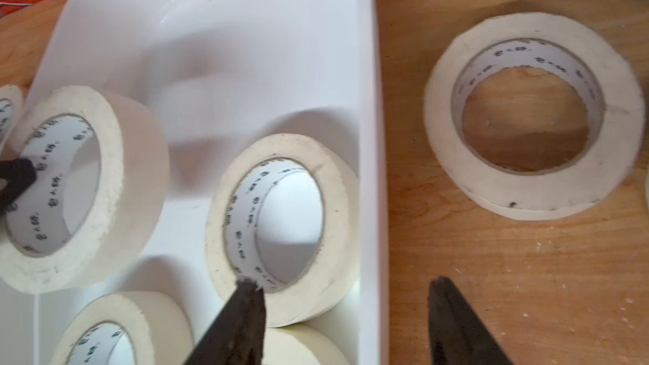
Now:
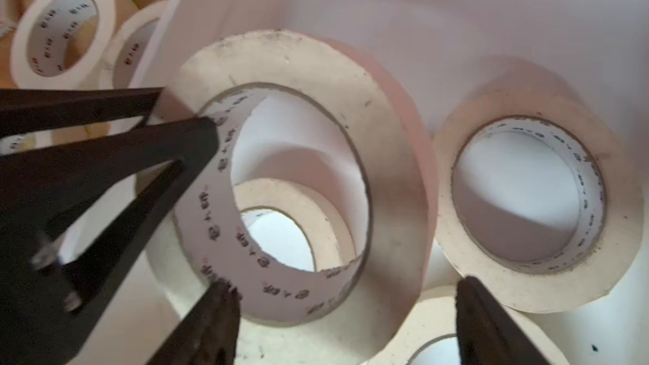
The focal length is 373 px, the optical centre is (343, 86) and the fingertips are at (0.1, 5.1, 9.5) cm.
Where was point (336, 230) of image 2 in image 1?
[153, 320]
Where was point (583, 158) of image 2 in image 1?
[310, 177]
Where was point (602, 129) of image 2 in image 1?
[316, 148]
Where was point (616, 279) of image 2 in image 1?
[342, 267]
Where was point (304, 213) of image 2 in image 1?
[126, 315]
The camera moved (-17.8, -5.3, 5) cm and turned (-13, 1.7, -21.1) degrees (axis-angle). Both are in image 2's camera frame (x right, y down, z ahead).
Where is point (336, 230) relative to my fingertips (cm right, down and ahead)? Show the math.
In image 1: (153, 320)
Lens distortion: small
Corrected for the turn = (153, 320) rotated by (13, -1.7, 21.1) degrees = (104, 143)
Parallax in x = 104 − 336 = -232 px
Pixels from centre = 104 − 343 = -239 px
Depth = (focal length × move right − pixels from centre × move ahead) / parallax = (373 × (-17.8) − (-239) × 5) / (-232) = (-6639.4 − (-1195)) / (-232) = -5444.4 / (-232) = 23.5 cm
Right of the camera ≈ -0.4 cm
Down from the camera ≈ 8.4 cm
Offset = (right, down, depth) − fingertips = (-0.4, 8.4, 23.5) − (0.1, 5.1, 9.5) = (-0.5, 3.3, 14.0) cm
If I closed now, would that point be between the fingertips? no
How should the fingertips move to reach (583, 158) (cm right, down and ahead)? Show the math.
In image 1: (310, 177)
Lens distortion: small
Corrected for the turn = (310, 177) rotated by (13, -1.7, 21.1) degrees = (285, 73)
Parallax in x = 285 − 583 = -298 px
Pixels from centre = 285 − 343 = -58 px
Depth = (focal length × move right − pixels from centre × move ahead) / parallax = (373 × (-17.8) − (-58) × 5) / (-298) = (-6639.4 − (-290)) / (-298) = -6349.4 / (-298) = 21.3 cm
Right of the camera ≈ 13.7 cm
Down from the camera ≈ 3.9 cm
Offset = (right, down, depth) − fingertips = (13.7, 3.9, 21.3) − (0.1, 5.1, 9.5) = (13.6, -1.2, 11.8) cm
If I closed now, would that point be between the fingertips? no
